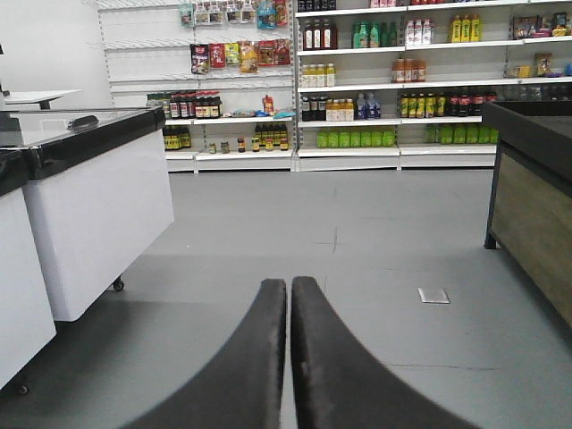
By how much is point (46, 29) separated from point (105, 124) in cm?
337.5

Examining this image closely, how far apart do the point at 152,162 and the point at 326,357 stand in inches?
69.51

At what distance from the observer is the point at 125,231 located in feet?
5.063

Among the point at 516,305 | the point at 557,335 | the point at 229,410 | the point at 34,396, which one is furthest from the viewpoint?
the point at 516,305

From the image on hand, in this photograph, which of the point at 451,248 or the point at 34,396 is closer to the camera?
the point at 34,396

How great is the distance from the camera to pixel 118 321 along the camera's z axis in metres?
1.817

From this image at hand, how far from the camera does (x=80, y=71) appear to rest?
13.727 feet

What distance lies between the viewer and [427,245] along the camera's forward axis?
2.337 meters

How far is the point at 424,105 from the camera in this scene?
12.066ft

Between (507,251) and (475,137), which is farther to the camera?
(475,137)

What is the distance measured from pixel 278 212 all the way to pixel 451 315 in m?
1.428

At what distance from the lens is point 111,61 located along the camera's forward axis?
4.140m

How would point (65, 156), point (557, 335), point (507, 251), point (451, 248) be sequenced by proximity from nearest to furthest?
point (65, 156), point (557, 335), point (507, 251), point (451, 248)

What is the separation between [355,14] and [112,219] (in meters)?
2.929

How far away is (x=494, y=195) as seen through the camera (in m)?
2.146

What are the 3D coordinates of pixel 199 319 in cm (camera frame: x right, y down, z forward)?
(-34.1, 48.1, 179.3)

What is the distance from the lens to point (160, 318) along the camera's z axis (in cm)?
181.5

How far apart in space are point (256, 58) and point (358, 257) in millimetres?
2375

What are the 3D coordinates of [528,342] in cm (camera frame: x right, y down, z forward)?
(85.9, 50.0, 156.4)

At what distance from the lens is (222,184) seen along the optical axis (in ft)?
11.815

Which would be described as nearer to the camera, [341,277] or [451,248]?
[341,277]

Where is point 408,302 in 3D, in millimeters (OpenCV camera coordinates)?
(518, 424, 1842)

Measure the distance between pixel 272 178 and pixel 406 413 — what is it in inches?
144.13
